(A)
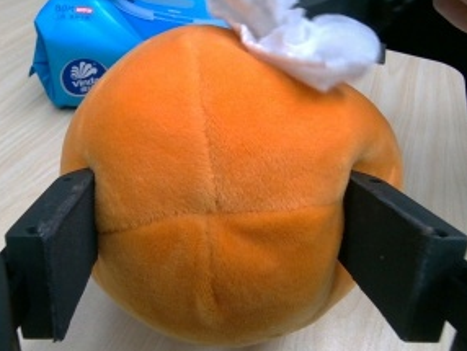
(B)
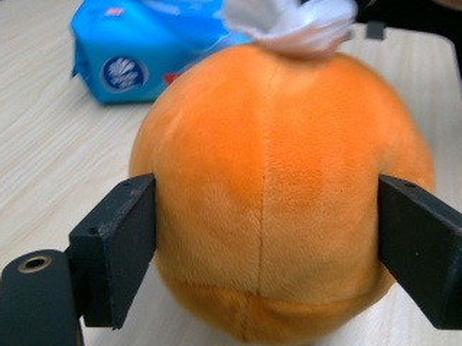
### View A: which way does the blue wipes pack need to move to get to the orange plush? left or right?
right

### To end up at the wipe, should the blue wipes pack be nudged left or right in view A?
right

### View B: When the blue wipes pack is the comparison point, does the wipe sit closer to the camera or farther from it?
closer

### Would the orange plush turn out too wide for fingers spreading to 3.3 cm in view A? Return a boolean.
True

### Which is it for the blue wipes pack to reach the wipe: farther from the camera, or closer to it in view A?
closer

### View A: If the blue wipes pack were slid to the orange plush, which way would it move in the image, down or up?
down

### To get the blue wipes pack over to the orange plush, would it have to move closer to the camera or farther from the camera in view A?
closer

